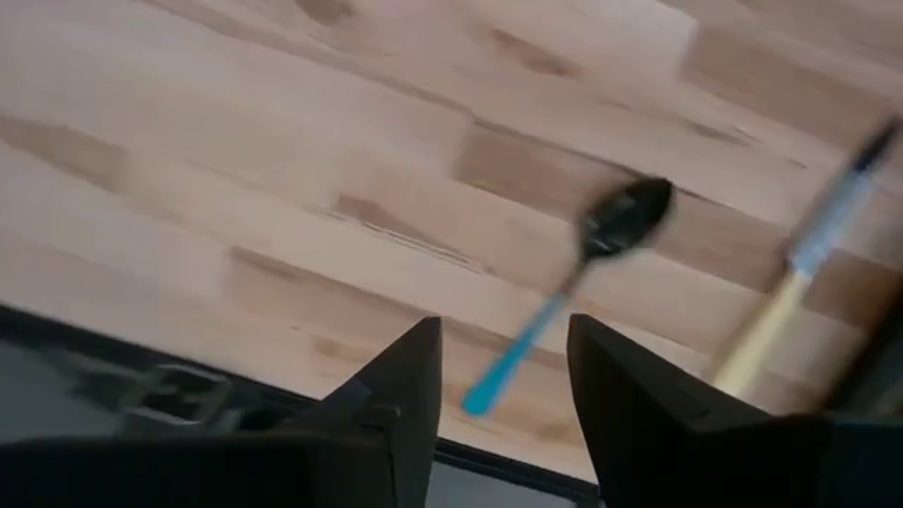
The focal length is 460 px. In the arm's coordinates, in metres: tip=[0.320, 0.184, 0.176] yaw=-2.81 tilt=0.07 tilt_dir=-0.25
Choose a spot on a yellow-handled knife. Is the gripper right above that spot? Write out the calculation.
Yellow-handled knife: pixel (804, 275)
Spot straight below the gripper: (493, 192)
Gap right in the picture ~ 0.203 m
Gap up in the picture ~ -0.054 m
Picture right, in the arm's axes = (cos(yaw), sin(yaw)) = (cos(-2.81), sin(-2.81)) = (-0.946, -0.326)
Picture up, in the arm's axes = (-sin(yaw), cos(yaw)) = (0.326, -0.946)
Move = gap right * picture right + gap up * picture up = 0.203 * (-0.946, -0.326) + (-0.054) * (0.326, -0.946) = (-0.210, -0.015) m
Goal = tip + move = (0.320, 0.184) + (-0.210, -0.015) = (0.110, 0.169) m
Distance to move = sqrt((-0.210)**2 + (-0.015)**2) = 0.211 m
Lined up (within 0.02 m)? 0.211 >= 0.02, so no
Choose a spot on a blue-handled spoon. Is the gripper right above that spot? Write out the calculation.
Blue-handled spoon: pixel (566, 288)
Spot straight below the gripper: (493, 192)
Gap right in the picture ~ 0.049 m
Gap up in the picture ~ -0.063 m
Picture right, in the arm's axes = (cos(yaw), sin(yaw)) = (cos(-2.81), sin(-2.81)) = (-0.946, -0.326)
Picture up, in the arm's axes = (-sin(yaw), cos(yaw)) = (0.326, -0.946)
Move = gap right * picture right + gap up * picture up = 0.049 * (-0.946, -0.326) + (-0.063) * (0.326, -0.946) = (-0.067, 0.044) m
Goal = tip + move = (0.320, 0.184) + (-0.067, 0.044) = (0.253, 0.228) m
Distance to move = sqrt((-0.067)**2 + 0.044**2) = 0.080 m
Lined up (within 0.02 m)? 0.080 >= 0.02, so no
